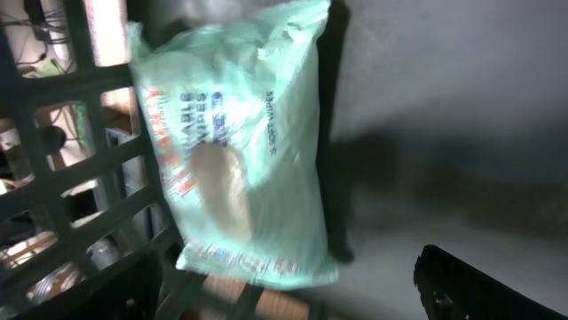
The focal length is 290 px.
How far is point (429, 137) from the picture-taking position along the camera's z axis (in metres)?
0.105

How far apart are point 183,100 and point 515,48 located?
107 millimetres

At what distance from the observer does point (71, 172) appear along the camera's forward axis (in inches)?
4.42

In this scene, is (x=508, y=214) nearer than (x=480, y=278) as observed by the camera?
No

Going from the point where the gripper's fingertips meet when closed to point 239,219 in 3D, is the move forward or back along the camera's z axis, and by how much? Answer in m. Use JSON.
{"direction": "forward", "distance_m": 0.020}

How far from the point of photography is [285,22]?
3.62 inches

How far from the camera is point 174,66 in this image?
0.324 feet

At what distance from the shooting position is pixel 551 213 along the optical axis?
4.04 inches

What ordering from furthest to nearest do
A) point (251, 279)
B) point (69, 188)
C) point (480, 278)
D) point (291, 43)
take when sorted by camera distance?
point (251, 279), point (69, 188), point (291, 43), point (480, 278)

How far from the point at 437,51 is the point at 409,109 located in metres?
0.021

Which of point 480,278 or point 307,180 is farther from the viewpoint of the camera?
point 307,180

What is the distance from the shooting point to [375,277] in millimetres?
141

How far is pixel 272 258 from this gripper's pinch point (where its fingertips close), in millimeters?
28

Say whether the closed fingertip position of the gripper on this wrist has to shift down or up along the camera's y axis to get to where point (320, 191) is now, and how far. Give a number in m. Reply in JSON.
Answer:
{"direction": "up", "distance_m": 0.020}

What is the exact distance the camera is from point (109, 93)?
0.116m

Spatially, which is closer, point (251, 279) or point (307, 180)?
point (307, 180)

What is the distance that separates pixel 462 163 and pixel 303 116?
0.061m

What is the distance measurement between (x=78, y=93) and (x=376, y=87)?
0.357ft

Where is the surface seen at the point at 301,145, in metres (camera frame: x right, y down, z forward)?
(0.005, -0.006, 0.105)

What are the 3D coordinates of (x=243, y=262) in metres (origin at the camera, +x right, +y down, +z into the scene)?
(-0.019, 0.046, 0.129)

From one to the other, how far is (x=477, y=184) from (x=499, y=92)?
0.034m

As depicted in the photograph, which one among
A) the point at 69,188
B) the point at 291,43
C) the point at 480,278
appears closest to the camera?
the point at 480,278

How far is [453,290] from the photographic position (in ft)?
0.228

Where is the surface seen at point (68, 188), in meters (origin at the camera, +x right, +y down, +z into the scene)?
(-0.086, 0.011, 0.113)

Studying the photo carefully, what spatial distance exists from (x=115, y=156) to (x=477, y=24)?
0.146 metres

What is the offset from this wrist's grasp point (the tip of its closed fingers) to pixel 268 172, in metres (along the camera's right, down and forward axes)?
(-0.005, -0.029, 0.008)

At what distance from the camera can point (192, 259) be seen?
0.147 meters
